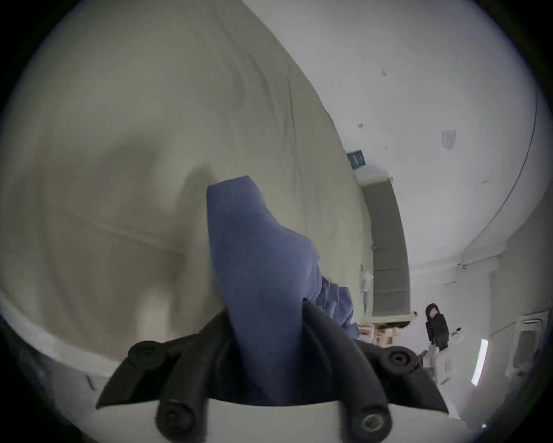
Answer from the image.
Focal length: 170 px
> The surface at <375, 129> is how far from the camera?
95.7 cm
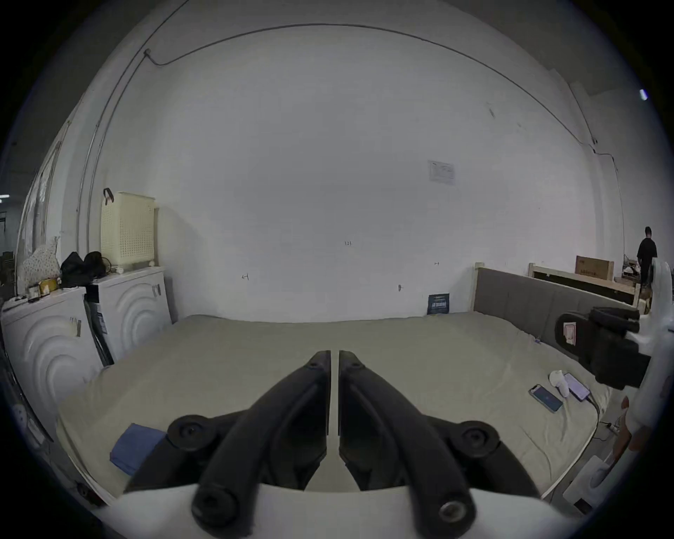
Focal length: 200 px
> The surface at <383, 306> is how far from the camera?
124.6 cm
